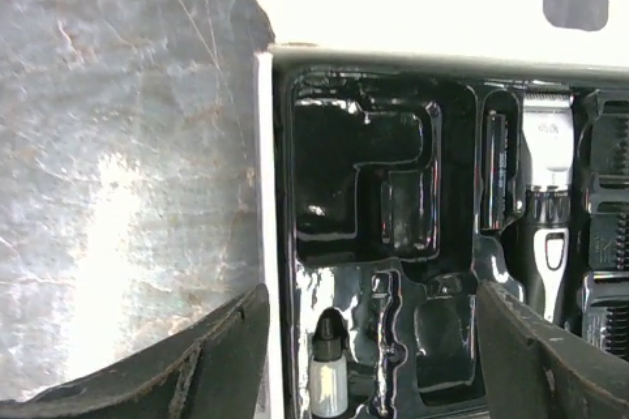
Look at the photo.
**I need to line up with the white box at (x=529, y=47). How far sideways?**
83 millimetres right

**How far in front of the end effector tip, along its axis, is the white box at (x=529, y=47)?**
169 millimetres

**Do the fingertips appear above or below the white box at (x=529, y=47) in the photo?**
below

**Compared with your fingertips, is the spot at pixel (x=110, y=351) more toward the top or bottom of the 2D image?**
bottom

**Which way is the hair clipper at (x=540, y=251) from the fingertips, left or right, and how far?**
99 millimetres right

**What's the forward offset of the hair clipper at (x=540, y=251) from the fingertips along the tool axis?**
105 millimetres

